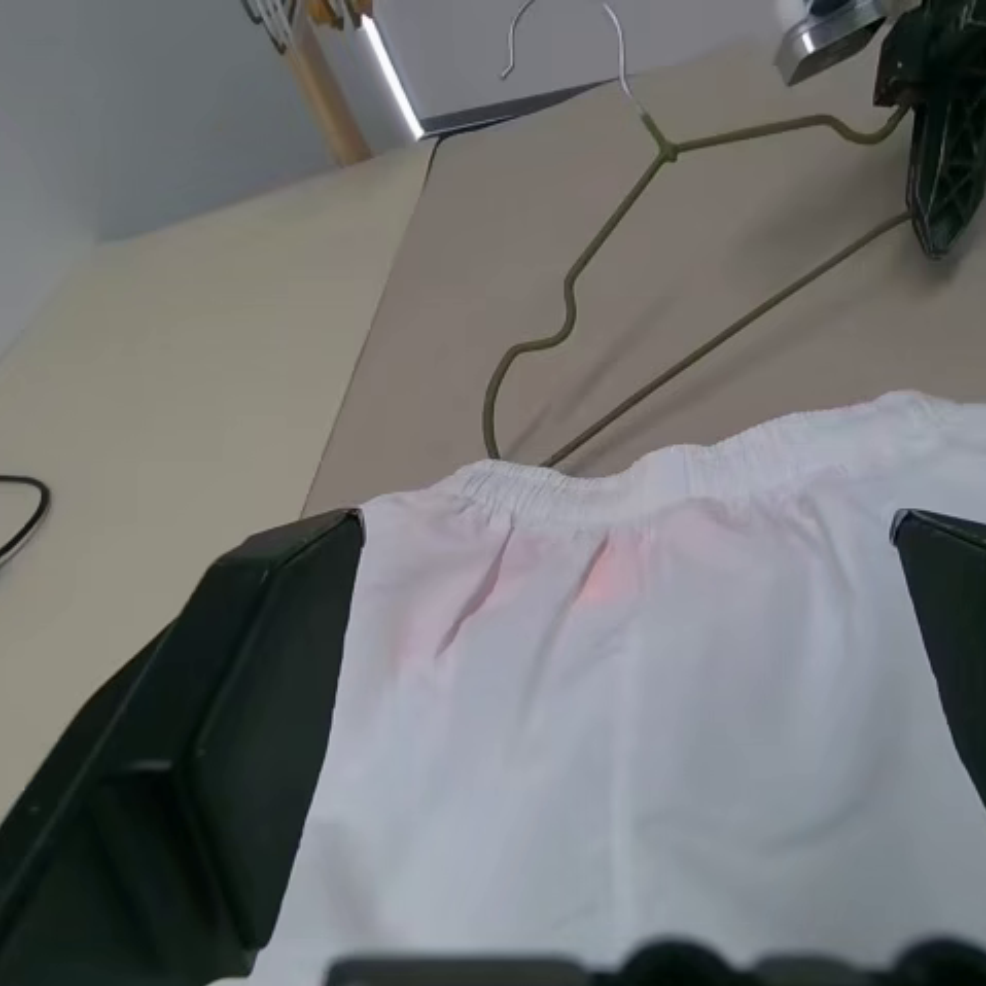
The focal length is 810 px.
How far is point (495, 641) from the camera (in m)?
0.300
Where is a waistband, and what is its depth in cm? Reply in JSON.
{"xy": [772, 458], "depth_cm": 30.9}
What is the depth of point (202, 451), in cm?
49.7
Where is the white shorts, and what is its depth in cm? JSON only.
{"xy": [641, 705], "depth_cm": 26.2}
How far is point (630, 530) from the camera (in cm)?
31.3
